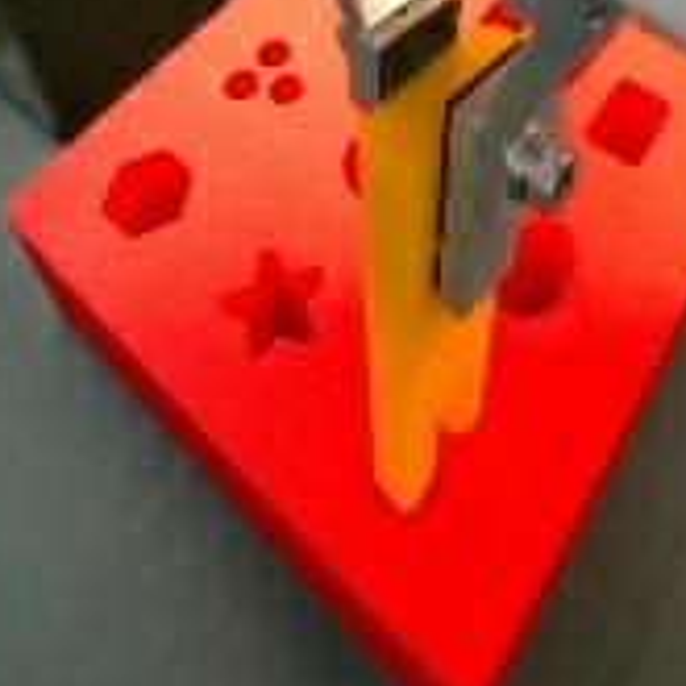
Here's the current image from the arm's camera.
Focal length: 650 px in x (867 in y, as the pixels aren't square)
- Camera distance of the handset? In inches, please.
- No handset in view, so I can't say.
- Where along the depth axis is point (143, 334), counting from the camera? In inches, please.
- ~9.1 inches
- Camera distance of the star? In inches, please.
- ~10.0 inches
- Looking at this photo, would you say point (654, 430) is nearer to the camera than the red block @ (251, 417)?
- Nope
